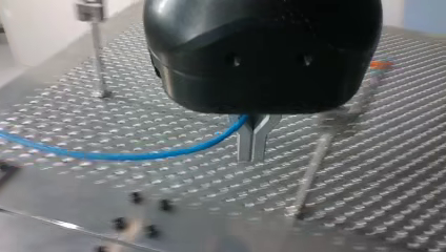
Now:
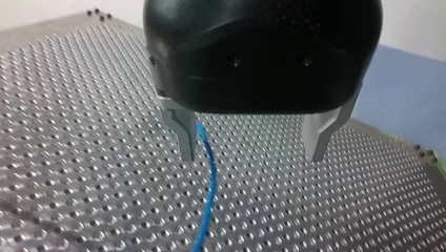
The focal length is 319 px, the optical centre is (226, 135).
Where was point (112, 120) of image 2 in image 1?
hidden
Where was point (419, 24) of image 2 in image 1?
out of view
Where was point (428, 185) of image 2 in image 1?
out of view
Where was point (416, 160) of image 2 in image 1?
out of view
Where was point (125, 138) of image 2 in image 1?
hidden
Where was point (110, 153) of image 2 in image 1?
hidden
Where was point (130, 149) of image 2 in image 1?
hidden
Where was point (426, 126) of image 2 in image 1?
out of view
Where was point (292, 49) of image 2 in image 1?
on the gripper
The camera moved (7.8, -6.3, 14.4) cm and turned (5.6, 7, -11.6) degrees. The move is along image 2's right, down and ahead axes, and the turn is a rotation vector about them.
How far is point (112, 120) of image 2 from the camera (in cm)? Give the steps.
Same point in image 1: hidden, so can't triangulate
Estimated depth ~ 41.9 cm
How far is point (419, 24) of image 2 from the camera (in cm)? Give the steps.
Same point in image 1: out of view, so can't triangulate
Estimated depth ~ 100.1 cm
